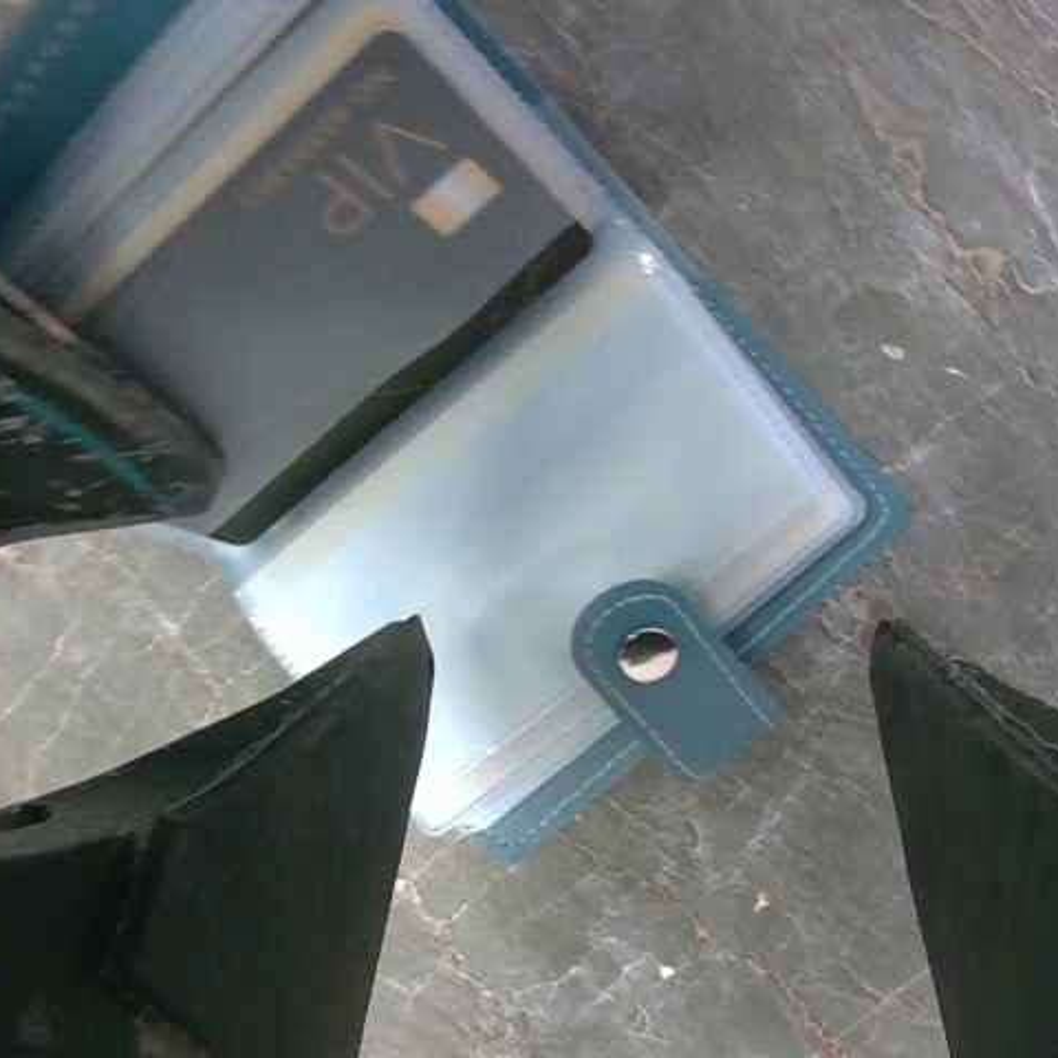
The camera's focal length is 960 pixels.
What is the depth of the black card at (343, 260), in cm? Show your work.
Actual size ≈ 6.0 cm
Edges: (177, 401), (492, 135)
Apparent size = √((492 - 177)² + (401 - 135)²) = 412 px
Distance from the camera = focal length · actual size / apparent size = 960 · 6.0 / 412 = 14.0 cm
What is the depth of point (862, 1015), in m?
0.190
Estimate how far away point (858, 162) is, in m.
0.168
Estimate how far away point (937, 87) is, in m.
0.166
